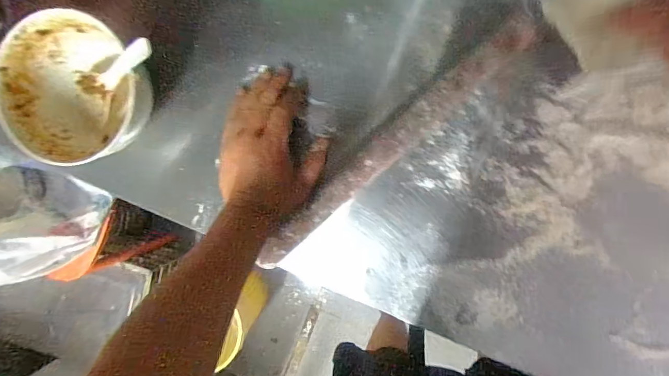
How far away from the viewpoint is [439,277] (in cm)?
46.1

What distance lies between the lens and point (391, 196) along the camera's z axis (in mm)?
449

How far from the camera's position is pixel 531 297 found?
1.469ft

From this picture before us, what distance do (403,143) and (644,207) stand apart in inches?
10.76

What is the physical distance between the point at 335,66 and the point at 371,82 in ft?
0.148

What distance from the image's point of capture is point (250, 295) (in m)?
1.345

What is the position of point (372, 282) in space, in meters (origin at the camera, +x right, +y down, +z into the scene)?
(0.045, 0.111, 0.470)

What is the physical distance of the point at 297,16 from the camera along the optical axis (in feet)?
1.496

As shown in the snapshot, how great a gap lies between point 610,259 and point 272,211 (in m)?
0.379

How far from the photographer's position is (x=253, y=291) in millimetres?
1343

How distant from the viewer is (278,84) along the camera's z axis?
0.460 metres

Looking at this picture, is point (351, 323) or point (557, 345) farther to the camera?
point (351, 323)

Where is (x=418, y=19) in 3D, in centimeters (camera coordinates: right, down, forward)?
(9.1, -18.3, 43.0)

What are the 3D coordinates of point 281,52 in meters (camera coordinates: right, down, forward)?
(-0.061, -0.159, 0.475)

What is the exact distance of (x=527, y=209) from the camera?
0.437m

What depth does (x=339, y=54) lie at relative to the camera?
458 millimetres

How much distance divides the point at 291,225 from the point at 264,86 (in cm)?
16.0

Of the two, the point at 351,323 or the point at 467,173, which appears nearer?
the point at 467,173

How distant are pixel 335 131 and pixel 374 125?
0.147 feet

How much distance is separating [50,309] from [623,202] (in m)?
1.589

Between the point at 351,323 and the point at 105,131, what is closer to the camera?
the point at 105,131
